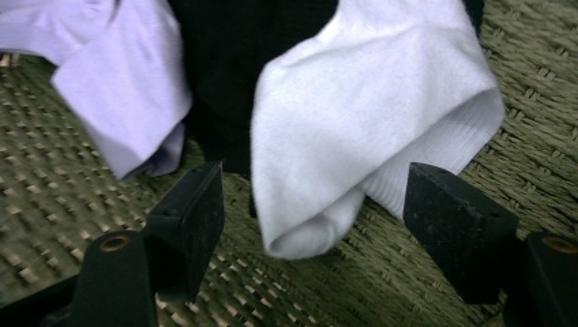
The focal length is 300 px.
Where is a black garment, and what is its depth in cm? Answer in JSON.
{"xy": [237, 32], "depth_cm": 16.0}
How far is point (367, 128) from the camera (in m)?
0.128
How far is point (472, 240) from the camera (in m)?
0.068
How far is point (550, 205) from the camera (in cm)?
14.4
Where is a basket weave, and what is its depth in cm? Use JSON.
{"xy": [374, 284], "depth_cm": 17.3}
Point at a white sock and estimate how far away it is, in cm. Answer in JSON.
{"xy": [378, 98], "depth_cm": 12.7}
